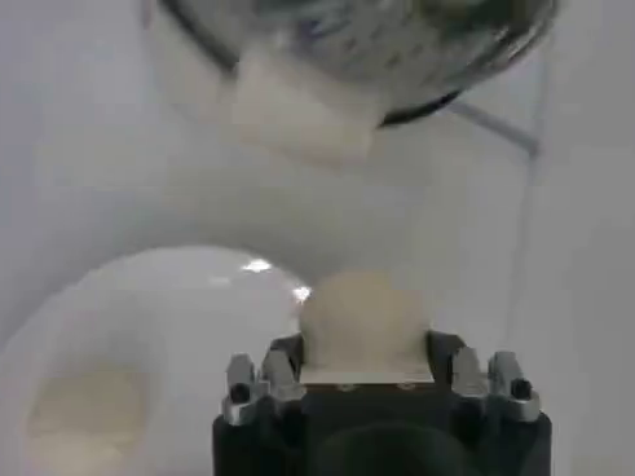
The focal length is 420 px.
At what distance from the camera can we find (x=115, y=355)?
0.347 m

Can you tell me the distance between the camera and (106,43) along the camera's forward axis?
0.366m

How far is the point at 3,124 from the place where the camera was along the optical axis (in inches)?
13.33

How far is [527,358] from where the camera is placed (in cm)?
47.3

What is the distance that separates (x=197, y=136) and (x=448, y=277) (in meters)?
0.290

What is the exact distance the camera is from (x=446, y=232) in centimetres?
45.4

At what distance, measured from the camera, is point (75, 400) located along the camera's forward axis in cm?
33.6

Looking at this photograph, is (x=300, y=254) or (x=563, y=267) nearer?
(x=300, y=254)

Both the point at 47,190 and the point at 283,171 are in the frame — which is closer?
the point at 47,190

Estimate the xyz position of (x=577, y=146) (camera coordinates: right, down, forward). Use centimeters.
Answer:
(33.6, -11.8, 52.0)

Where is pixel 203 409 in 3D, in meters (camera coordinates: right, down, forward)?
(-0.096, 0.146, 0.364)

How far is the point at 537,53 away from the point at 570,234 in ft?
0.762

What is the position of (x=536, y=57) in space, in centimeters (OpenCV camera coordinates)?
(27.6, -22.8, 51.3)

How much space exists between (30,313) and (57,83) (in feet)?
0.601

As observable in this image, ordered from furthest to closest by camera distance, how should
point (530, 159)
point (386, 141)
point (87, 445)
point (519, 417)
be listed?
point (530, 159)
point (386, 141)
point (87, 445)
point (519, 417)

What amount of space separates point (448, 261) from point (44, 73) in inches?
15.96

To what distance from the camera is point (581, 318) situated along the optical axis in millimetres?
501

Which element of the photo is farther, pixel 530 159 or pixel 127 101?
pixel 530 159

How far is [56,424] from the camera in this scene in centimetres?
33.1

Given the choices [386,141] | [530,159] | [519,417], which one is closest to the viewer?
[519,417]

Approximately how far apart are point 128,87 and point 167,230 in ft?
0.413

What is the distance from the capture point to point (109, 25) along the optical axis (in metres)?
0.367

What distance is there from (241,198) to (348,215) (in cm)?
10.6
